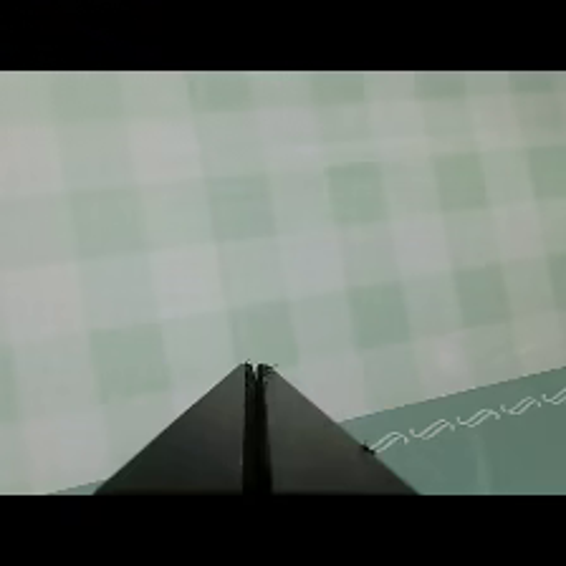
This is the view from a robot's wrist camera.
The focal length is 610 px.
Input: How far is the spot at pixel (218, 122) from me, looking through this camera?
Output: About 35.6 cm
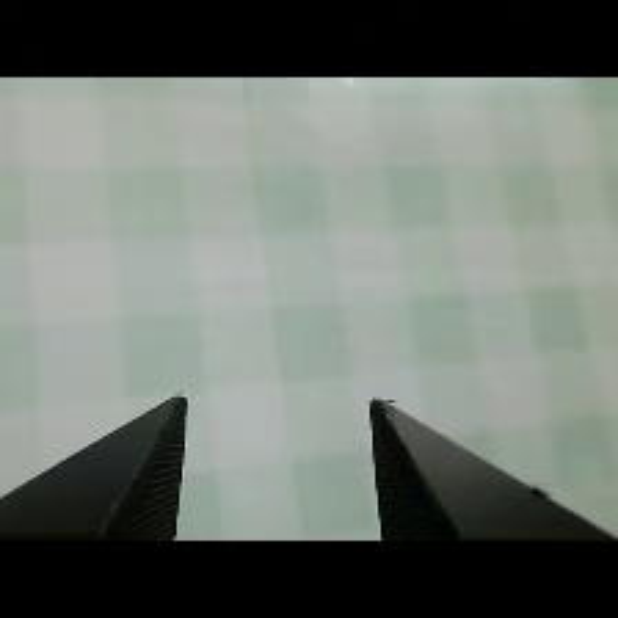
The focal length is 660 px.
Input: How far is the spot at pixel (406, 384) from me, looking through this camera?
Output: About 35.8 cm
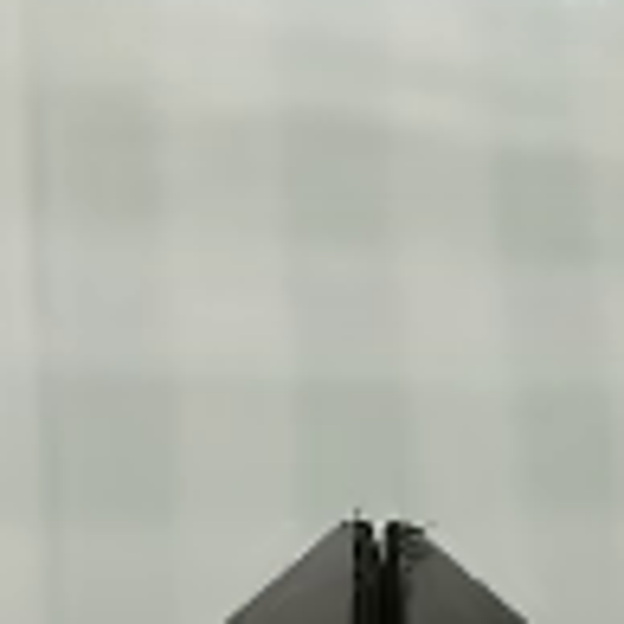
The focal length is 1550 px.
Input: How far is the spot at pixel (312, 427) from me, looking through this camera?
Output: About 44.1 cm
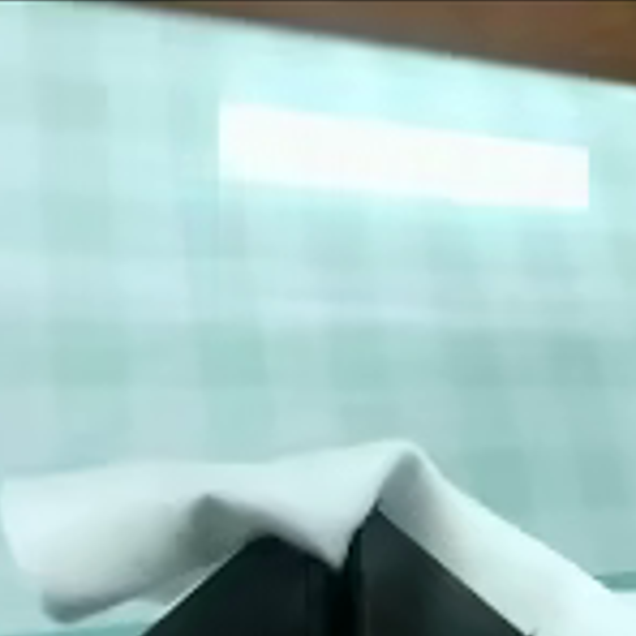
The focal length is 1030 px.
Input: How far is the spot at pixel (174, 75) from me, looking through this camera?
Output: About 61.9 cm
